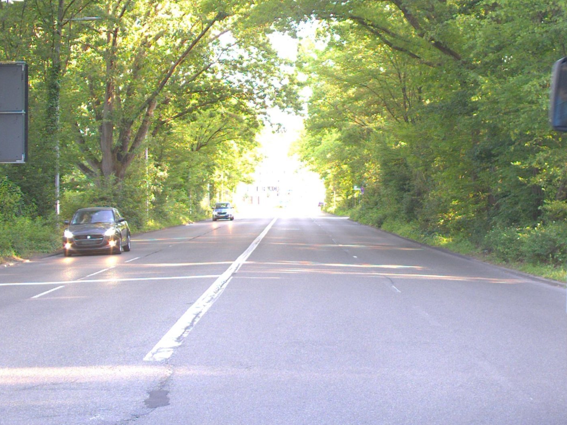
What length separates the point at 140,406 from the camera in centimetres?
1016

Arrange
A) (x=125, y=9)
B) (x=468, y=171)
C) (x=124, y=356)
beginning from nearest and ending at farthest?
(x=124, y=356), (x=468, y=171), (x=125, y=9)

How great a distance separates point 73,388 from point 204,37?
53.4 m

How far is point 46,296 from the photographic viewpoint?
22.7m

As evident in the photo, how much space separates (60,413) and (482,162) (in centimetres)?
3555

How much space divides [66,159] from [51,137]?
9.17ft

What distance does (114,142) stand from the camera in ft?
222

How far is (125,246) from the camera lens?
139 ft

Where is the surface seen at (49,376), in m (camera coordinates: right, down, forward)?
(-2.04, 1.41, 12.03)

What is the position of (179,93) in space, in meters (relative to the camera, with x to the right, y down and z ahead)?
(-5.96, -6.76, 79.21)

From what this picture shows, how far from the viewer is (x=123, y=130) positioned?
67.7 metres

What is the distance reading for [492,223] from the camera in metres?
41.1

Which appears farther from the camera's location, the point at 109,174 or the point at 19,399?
the point at 109,174

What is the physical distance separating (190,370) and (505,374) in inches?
109

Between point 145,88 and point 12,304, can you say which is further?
point 145,88

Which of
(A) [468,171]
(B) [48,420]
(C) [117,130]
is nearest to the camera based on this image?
(B) [48,420]

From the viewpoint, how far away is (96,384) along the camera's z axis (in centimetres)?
1141

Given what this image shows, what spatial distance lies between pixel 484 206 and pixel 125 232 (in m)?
11.1

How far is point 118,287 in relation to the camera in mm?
24426

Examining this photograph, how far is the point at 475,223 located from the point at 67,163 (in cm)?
1578

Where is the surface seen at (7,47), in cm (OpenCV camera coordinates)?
(-974, -577, 4872)

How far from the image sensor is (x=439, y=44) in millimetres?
43950
